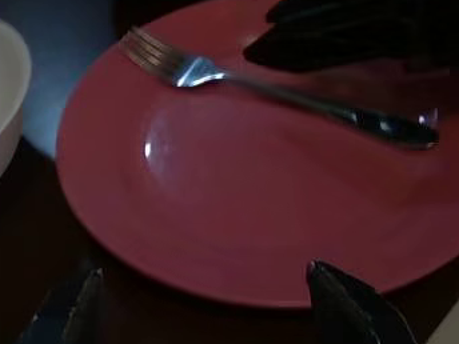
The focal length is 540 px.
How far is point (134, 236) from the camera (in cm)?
22.6
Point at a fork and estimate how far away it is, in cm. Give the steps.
Pixel: (182, 68)
Edge pixels: (122, 46), (433, 145)
Apparent size = √((433 − 122)² + (145 − 46)²) = 326 px
Real size ≈ 16.8 cm
Depth = focal length × real size / apparent size = 540 × 16.8 / 326 = 27.8 cm
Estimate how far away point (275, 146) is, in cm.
25.8
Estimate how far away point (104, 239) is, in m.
0.221
